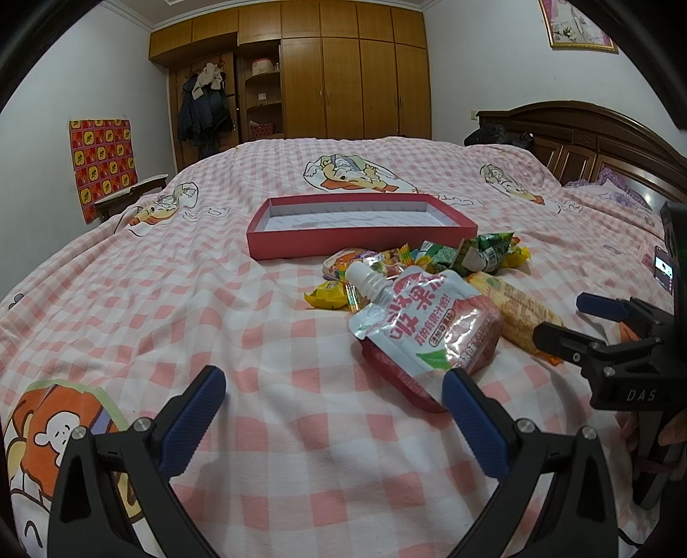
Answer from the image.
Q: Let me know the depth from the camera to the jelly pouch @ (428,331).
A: Approx. 0.132 m
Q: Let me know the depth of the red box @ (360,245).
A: Approx. 0.285 m
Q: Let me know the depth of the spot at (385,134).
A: Approx. 2.406 m
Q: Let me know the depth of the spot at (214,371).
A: Approx. 0.106 m
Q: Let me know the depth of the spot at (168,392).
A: Approx. 0.119 m
